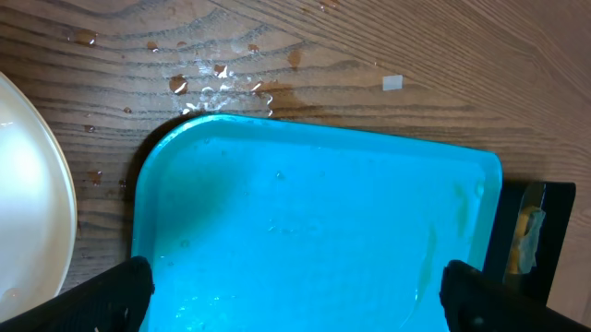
Operator: fingertips to the white plate located at (38, 198), forward component along the tool axis only? [cm] No need to be exact.
Robot: 5
Operator: Camera view: the white plate located at (38, 198) left or right of the gripper?
Robot: left
